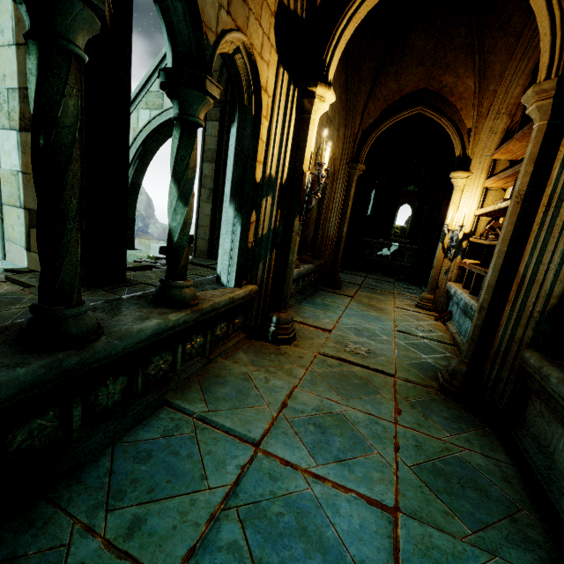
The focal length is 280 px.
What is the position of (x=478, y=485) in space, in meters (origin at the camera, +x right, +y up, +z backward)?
(1.46, -1.51, -2.09)

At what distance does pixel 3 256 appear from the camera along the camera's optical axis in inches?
224

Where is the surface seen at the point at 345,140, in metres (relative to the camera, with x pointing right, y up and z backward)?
(1.53, 3.40, -6.77)

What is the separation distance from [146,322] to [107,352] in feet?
1.23

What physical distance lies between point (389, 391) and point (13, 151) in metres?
7.31

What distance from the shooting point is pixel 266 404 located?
101 inches

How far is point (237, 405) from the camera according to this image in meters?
2.48

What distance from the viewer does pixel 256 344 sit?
150 inches

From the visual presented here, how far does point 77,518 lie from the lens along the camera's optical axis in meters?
1.50

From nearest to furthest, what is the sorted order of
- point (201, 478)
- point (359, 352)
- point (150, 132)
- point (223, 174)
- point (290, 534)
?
point (290, 534) < point (201, 478) < point (359, 352) < point (223, 174) < point (150, 132)

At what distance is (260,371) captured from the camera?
3.16 metres

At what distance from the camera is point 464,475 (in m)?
2.16

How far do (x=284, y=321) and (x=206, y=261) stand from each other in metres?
5.12

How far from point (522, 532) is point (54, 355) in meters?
3.01

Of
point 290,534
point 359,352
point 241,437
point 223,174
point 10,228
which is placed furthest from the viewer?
point 223,174

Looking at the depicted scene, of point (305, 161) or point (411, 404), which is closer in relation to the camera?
point (411, 404)

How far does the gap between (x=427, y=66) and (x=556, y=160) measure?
4.96 meters

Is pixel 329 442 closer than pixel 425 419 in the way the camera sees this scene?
Yes

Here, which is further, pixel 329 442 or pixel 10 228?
pixel 10 228

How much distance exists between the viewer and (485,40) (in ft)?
17.1

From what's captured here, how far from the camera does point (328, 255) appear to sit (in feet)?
24.6

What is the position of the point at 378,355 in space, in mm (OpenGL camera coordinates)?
(1345, -1026, -3932)

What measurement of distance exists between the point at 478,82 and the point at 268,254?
19.0ft
